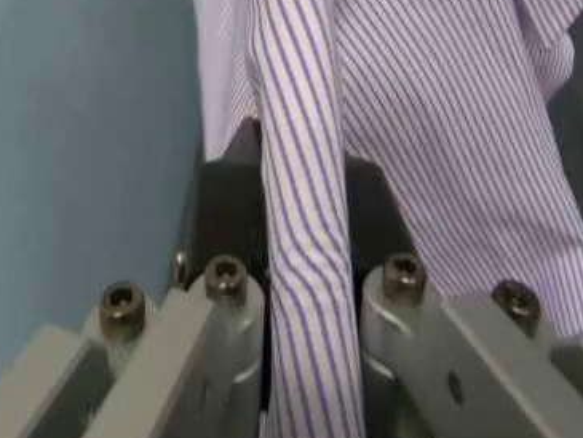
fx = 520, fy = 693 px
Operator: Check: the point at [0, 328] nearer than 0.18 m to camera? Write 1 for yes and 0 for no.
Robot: 0
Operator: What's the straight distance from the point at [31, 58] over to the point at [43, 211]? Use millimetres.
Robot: 118 mm
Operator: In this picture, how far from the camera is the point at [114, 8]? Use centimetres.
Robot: 59.9 cm
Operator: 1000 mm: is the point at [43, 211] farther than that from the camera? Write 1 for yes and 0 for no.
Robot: 0
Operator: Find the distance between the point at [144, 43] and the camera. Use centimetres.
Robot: 65.0 cm
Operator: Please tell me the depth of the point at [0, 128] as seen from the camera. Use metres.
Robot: 0.458 m
